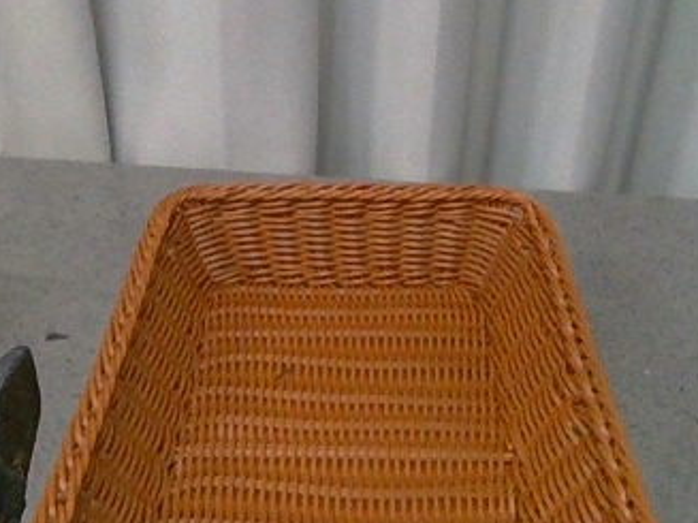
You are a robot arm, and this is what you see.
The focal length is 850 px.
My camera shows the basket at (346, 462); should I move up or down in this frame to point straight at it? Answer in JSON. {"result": "down"}
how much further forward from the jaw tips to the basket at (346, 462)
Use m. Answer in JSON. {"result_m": 0.222}
